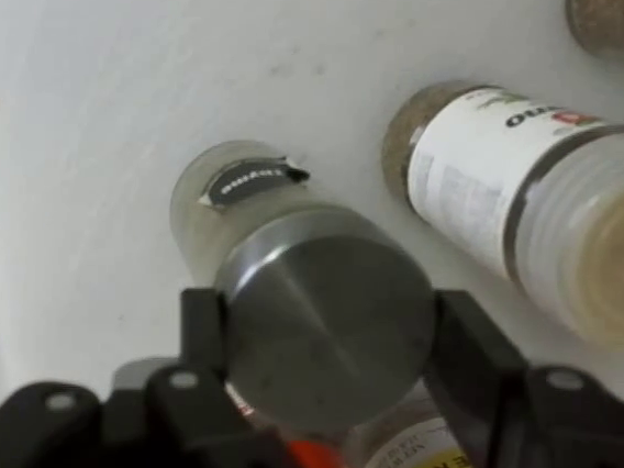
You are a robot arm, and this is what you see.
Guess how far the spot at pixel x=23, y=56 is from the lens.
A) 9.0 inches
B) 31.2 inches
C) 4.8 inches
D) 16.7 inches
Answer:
A
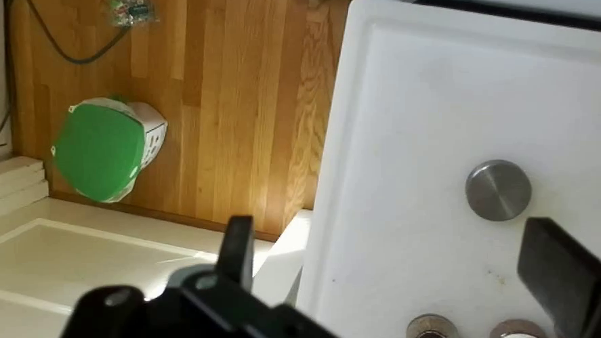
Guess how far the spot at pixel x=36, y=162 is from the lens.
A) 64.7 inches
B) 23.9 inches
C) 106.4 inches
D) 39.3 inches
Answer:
A
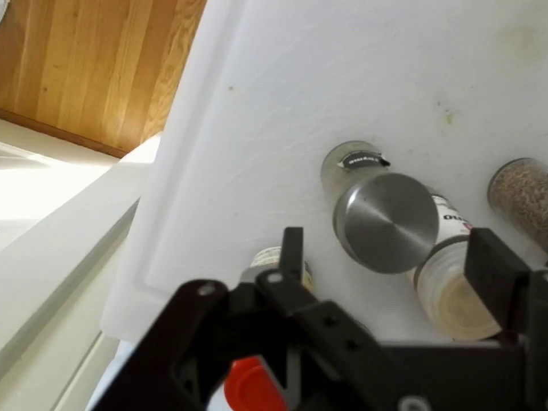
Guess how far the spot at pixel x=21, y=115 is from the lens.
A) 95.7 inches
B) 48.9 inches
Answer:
B
